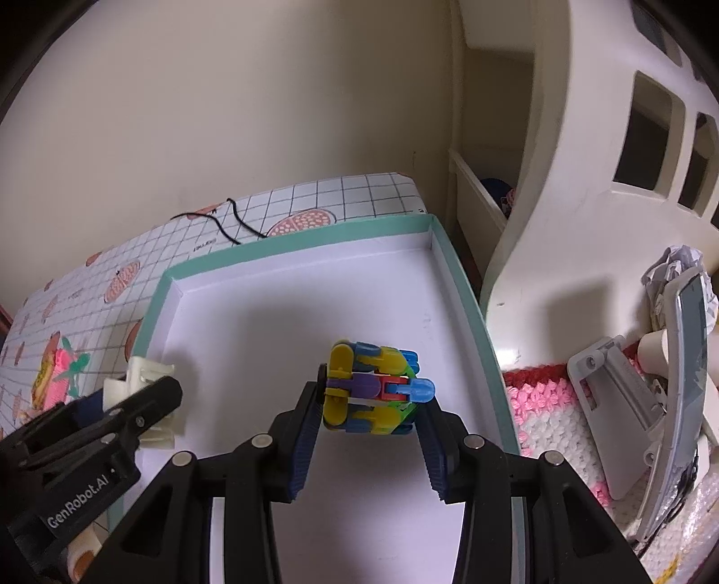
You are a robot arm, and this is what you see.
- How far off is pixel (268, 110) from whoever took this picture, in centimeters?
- The depth is 27.4 centimeters.
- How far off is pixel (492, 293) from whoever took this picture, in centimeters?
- The depth is 13.7 centimeters.
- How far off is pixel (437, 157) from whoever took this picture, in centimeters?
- The depth is 33.8 centimeters.
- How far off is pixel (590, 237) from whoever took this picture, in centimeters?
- The depth is 10.2 centimeters.
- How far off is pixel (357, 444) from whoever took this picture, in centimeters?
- The depth is 12.9 centimeters.
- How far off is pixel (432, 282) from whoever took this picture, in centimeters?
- The depth is 18.3 centimeters.
